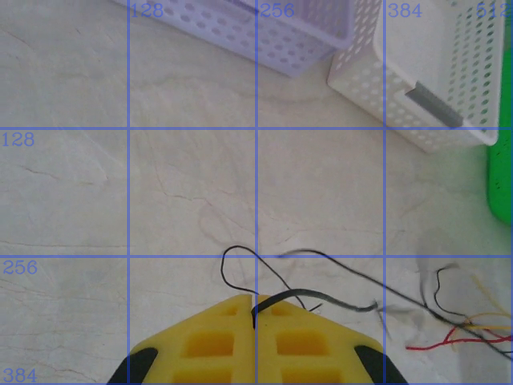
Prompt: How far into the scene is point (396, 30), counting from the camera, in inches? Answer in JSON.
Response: {"result_in": 17.8}

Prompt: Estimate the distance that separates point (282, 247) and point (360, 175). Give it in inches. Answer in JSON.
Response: {"result_in": 5.5}

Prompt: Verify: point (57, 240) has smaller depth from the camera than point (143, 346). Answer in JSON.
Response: {"result": false}

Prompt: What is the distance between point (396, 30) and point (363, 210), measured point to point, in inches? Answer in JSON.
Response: {"result_in": 11.0}

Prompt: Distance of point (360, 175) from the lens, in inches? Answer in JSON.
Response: {"result_in": 14.8}

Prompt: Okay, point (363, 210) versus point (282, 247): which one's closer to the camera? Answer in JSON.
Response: {"result": "point (282, 247)"}

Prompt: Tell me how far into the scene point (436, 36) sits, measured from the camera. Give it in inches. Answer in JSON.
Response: {"result_in": 19.5}

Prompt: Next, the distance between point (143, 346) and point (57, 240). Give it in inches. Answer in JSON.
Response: {"result_in": 8.1}

